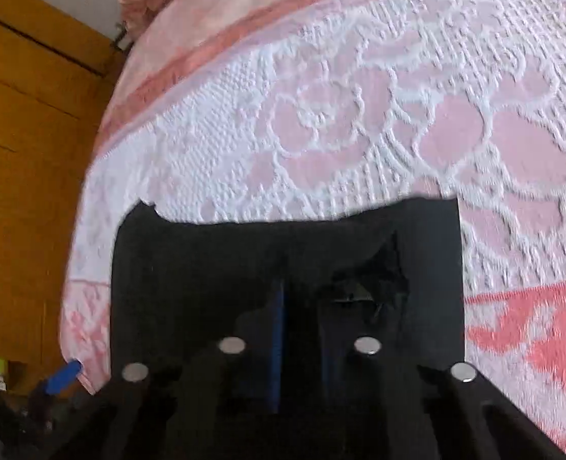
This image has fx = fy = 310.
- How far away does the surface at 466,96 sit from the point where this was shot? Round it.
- It's about 18cm away.
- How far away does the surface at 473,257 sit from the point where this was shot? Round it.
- It's about 16cm away.
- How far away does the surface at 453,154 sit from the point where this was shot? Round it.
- It's about 18cm away.
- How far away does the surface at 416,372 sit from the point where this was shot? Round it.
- It's about 7cm away.
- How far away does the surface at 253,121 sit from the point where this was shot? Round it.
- It's about 33cm away.
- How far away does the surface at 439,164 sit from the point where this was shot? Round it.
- It's about 18cm away.
